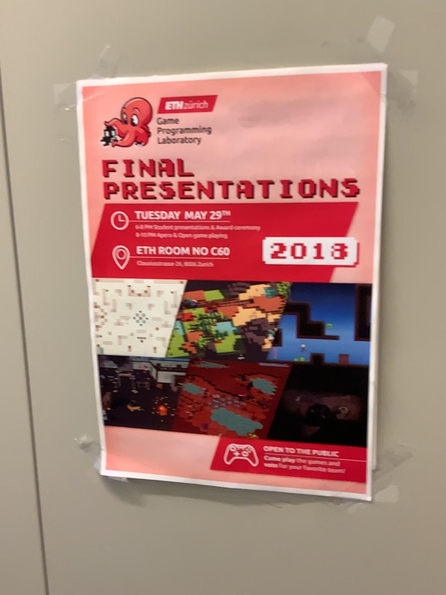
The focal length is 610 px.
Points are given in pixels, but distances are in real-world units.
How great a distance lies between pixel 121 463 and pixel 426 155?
454mm

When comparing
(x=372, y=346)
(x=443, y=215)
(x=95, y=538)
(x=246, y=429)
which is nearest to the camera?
(x=443, y=215)

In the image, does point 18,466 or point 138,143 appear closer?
point 138,143

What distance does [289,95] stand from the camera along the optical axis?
0.56 meters

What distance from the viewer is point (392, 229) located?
565 mm

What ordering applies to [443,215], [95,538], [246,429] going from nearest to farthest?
[443,215] < [246,429] < [95,538]

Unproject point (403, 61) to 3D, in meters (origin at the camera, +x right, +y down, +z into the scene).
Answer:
(0.16, -0.21, 0.54)

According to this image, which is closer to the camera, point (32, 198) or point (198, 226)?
point (198, 226)

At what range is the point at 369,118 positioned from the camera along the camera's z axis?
55 centimetres

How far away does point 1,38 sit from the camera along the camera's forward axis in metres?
0.63

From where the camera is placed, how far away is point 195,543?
26.9 inches

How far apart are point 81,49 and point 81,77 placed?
1.0 inches

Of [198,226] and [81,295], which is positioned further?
[81,295]

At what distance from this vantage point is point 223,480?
2.14ft

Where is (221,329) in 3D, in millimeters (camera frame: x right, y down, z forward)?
(-2, 33, 617)

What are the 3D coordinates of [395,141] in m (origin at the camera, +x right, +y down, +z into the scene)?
(0.16, -0.14, 0.55)

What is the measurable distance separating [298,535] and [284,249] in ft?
1.02

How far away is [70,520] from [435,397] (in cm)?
44

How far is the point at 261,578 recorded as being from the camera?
669 mm

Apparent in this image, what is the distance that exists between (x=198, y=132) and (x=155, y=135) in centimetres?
4

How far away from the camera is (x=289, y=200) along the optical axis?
58cm

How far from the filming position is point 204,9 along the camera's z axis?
57 cm

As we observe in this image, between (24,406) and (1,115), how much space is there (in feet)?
1.06
